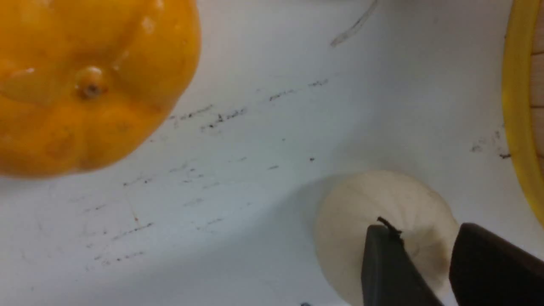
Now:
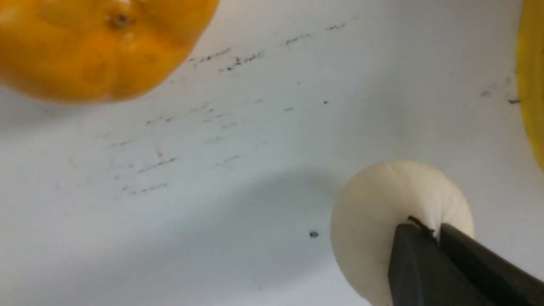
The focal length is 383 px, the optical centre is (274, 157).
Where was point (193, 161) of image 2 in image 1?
[172, 224]
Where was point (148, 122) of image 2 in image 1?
[124, 184]
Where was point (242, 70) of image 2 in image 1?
[224, 127]
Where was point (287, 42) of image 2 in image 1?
[271, 100]
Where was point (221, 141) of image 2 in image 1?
[203, 202]
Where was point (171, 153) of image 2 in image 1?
[149, 216]
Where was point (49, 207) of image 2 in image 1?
[14, 278]
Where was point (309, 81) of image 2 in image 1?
[294, 138]
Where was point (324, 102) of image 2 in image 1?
[309, 159]
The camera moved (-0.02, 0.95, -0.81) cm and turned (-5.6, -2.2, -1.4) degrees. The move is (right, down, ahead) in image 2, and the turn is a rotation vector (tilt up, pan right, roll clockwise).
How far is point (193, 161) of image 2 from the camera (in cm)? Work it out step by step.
Same point in image 1: (172, 224)
Lens distortion: small
Corrected for the turn = (172, 224) rotated by (5.6, 2.2, 1.4) degrees = (188, 183)
Parallax in y = 183 - 161 = 22 px
Pixels from centre = 183 - 157 = 26 px
Depth = (focal length × move down - pixels from centre × move ahead) / parallax = (383 × 0.95 - 26 × (-0.81)) / 22 = (363.85 - (-21.06)) / 22 = 384.91 / 22 = 17.5 cm
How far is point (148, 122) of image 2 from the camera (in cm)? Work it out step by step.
Same point in image 1: (124, 184)
Lens distortion: small
Corrected for the turn = (124, 184) rotated by (5.6, 2.2, 1.4) degrees = (141, 143)
Parallax in y = 143 - 122 = 21 px
Pixels from centre = 143 - 157 = -14 px
Depth = (focal length × move down - pixels from centre × move ahead) / parallax = (383 × 0.95 - (-14) × (-0.81)) / 21 = (363.85 - 11.34) / 21 = 352.51 / 21 = 16.8 cm
